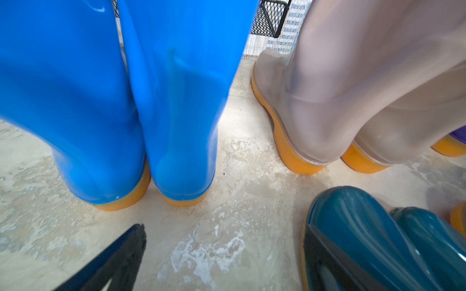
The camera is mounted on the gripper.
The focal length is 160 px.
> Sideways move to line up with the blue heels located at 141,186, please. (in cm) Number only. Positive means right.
-8.2
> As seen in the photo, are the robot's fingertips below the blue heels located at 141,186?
yes
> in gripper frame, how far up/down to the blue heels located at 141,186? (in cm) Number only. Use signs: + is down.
2.1
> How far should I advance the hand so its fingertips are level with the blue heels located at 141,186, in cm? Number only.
6.1
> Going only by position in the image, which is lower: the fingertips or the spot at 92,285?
the spot at 92,285
